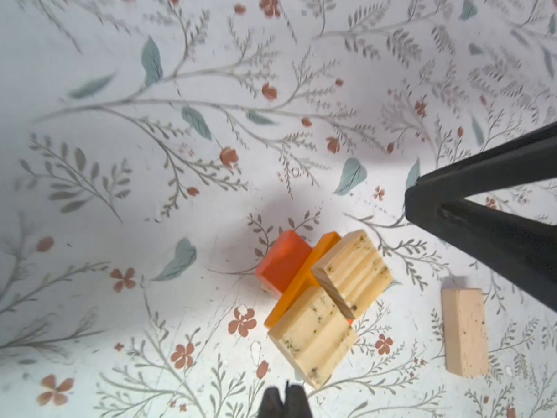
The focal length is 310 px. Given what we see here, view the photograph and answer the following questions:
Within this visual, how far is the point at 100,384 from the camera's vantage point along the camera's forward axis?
0.151 m

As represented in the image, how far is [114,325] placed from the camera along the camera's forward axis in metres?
0.158

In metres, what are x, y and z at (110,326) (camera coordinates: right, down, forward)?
(-0.085, 0.056, 0.157)

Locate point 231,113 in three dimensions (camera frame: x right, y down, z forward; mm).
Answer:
(-30, -56, 201)

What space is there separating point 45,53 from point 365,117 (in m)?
0.202

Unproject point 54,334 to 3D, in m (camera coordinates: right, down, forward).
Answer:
(-0.107, 0.057, 0.148)

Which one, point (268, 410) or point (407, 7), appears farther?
point (407, 7)

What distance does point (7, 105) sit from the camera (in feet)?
0.523

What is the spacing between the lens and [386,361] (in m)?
0.210

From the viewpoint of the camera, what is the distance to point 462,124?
0.922 ft

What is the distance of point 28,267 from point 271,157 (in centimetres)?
14.0

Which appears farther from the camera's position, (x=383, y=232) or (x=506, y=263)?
(x=383, y=232)

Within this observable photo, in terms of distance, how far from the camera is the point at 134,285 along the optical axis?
0.164m

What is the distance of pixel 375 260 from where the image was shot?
0.151 metres

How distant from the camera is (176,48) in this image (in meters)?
0.196

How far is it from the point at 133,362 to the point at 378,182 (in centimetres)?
19.4

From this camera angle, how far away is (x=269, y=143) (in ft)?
0.680

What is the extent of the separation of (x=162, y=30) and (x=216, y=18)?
1.45 inches

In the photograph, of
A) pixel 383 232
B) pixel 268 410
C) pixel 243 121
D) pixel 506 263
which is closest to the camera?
pixel 268 410

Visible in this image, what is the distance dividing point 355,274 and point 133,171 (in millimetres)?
129

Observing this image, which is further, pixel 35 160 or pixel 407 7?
pixel 407 7

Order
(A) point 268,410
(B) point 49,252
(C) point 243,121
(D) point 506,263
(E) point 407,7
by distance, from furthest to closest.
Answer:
(E) point 407,7 > (C) point 243,121 > (B) point 49,252 > (D) point 506,263 > (A) point 268,410

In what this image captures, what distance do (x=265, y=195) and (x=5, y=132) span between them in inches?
5.29
